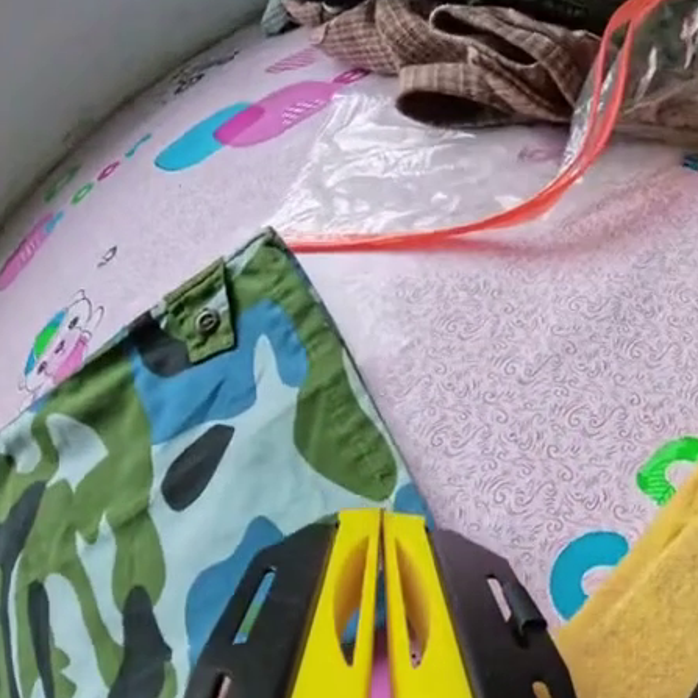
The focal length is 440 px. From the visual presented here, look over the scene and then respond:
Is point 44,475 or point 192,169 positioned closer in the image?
point 44,475

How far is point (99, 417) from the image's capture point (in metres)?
0.307

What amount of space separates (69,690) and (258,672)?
28.1 cm

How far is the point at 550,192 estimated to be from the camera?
25.5 centimetres

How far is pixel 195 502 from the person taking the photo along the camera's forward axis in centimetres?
24.0

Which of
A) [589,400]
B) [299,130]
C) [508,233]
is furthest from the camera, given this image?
[299,130]

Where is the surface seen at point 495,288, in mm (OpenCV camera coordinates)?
(87, -40, 262)

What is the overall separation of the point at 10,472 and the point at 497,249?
1.433 feet

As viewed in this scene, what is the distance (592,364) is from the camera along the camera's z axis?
21.6cm

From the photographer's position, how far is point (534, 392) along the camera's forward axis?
218 mm

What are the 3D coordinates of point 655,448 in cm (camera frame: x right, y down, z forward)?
(15.1, 3.9, 18.2)

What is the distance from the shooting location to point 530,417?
0.692 feet

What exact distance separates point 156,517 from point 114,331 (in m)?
0.209

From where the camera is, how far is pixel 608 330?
224 mm

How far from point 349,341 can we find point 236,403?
0.078 meters

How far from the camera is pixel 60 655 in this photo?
217 mm

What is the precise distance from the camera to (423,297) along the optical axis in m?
0.275

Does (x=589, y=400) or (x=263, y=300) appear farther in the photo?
(x=263, y=300)

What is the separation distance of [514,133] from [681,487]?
30.5cm

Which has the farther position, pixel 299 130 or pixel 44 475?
pixel 299 130

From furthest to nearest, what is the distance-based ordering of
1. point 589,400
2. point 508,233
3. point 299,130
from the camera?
point 299,130
point 508,233
point 589,400

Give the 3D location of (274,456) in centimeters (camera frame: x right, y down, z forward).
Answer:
(-4.2, 5.8, 23.5)

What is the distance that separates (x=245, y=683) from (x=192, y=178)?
53.4 cm
